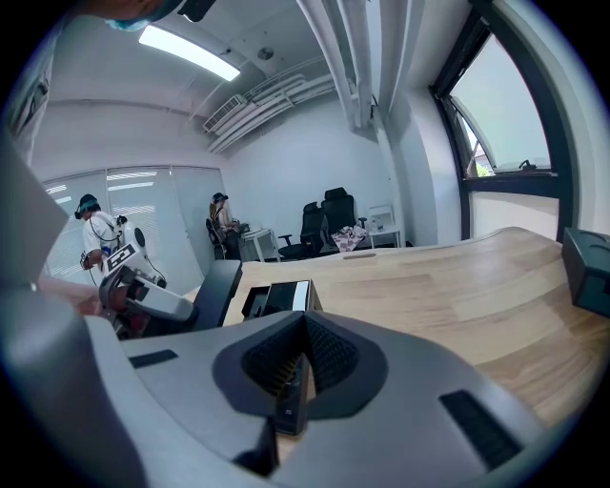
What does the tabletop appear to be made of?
Wood or wood-effect laminate
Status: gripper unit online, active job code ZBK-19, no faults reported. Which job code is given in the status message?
ZBK-19
Let me know the depth of the spot at (212, 290). Give it in m. Leave out the unit.
0.17
Along the viewing direction, how far away is point (277, 193) (m)? Leave out the unit.
2.63
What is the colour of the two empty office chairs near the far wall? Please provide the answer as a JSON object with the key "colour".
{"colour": "black"}
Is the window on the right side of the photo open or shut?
The window is open.
